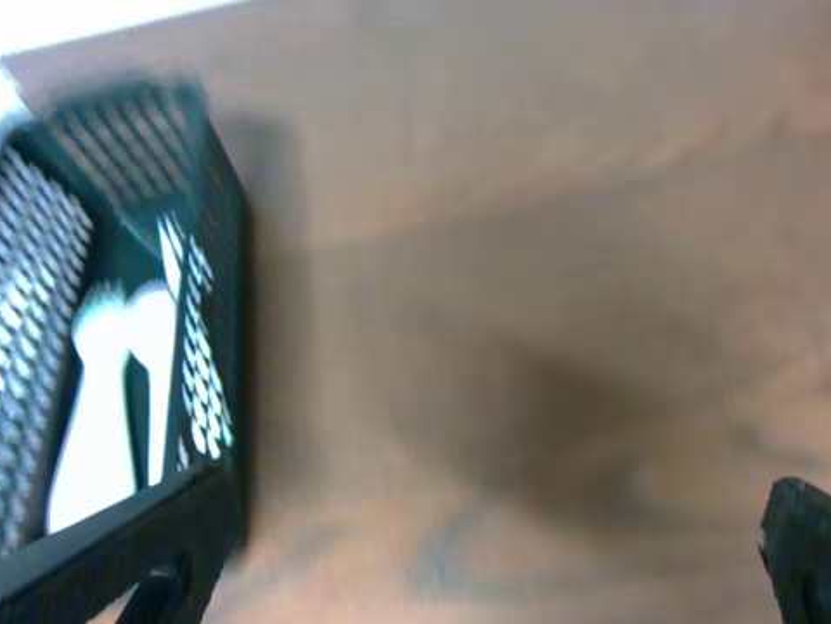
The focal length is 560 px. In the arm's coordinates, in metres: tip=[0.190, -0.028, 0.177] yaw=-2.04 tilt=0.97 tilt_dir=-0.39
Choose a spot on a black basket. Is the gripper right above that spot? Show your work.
Black basket: at (122, 158)
Going straight down, the gripper lands at: (544, 595)
Offset right in the image ≈ -0.266 m
Offset up in the image ≈ 0.252 m
Image right, in the arm's axes = (cos(yaw), sin(yaw)) = (cos(-2.04), sin(-2.04)) = (-0.452, -0.892)
Image up, in the arm's axes = (-sin(yaw), cos(yaw)) = (0.892, -0.452)
Move = offset right · image right + offset up · image up = -0.266 · (-0.452, -0.892) + 0.252 · (0.892, -0.452) = (0.345, 0.123) m
New position = tip + move = (0.190, -0.028) + (0.345, 0.123) = (0.535, 0.095) m
Distance to move = √(0.345² + 0.123²) = 0.366 m
Lined up (within 0.02 m)? 0.366 ≥ 0.02, so no
